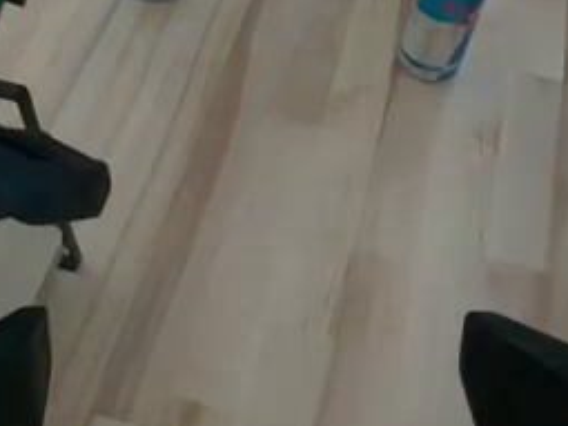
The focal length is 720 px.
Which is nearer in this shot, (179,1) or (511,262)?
(511,262)

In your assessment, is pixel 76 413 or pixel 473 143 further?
pixel 473 143

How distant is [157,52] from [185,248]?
7.91 inches

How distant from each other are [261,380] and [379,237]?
5.53 inches

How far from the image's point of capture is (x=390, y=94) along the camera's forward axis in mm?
614

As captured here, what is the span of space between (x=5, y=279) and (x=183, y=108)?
0.216 metres

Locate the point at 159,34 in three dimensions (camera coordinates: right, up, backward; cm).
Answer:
(-11.3, 15.9, -63.7)

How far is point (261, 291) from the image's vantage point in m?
0.505

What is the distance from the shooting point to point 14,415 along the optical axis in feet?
0.273

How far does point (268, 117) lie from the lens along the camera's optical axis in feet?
1.942

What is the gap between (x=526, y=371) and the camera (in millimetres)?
94

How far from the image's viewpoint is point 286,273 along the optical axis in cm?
51.4

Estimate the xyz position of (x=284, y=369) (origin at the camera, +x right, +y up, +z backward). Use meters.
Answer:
(-0.001, -0.102, -0.475)

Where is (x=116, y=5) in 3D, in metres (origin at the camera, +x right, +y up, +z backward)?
(-0.155, 0.191, -0.653)

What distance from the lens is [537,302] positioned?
517 mm

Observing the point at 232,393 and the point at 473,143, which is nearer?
the point at 232,393

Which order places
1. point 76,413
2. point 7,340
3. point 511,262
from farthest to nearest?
point 511,262 → point 76,413 → point 7,340

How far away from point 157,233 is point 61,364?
0.386ft

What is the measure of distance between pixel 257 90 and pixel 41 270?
24.8 cm

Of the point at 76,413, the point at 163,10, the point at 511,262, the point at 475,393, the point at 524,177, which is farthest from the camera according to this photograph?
the point at 163,10

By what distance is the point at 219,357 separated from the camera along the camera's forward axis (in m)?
0.475

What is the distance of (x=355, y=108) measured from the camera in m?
0.604

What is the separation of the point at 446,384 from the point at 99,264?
0.250 metres
